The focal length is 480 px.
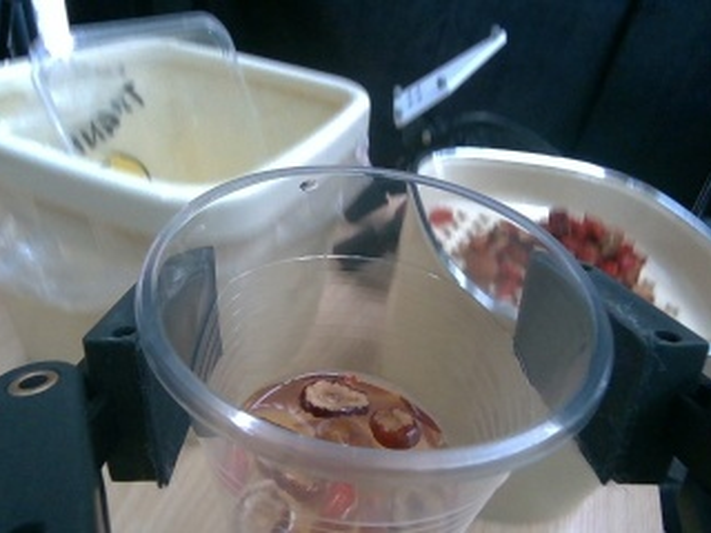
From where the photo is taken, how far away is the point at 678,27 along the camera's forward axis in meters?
0.97

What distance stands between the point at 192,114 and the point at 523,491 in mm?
286

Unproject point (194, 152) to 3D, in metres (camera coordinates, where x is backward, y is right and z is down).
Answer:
(-0.323, -0.110, -0.078)

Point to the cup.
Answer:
(376,367)

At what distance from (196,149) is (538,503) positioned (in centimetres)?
28.7

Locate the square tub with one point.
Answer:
(129,167)

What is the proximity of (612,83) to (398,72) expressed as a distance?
47.5 cm

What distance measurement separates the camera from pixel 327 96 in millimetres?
267

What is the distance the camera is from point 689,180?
3.571ft

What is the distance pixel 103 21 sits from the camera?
121.9 cm

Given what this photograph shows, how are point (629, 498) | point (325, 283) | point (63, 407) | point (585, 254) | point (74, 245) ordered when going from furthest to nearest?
point (629, 498) > point (585, 254) > point (74, 245) > point (325, 283) > point (63, 407)

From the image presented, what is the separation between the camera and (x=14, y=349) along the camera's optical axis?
10.37 inches

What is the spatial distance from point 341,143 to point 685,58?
1076 mm

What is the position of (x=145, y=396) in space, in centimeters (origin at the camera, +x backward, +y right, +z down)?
(-7.2, -3.2, 2.0)

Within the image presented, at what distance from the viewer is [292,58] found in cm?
130.6

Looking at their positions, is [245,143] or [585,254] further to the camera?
[245,143]

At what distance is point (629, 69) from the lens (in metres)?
1.03

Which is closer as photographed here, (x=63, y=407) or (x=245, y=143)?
(x=63, y=407)

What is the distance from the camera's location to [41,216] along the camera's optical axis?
17.0 centimetres

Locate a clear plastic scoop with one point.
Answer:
(76,76)
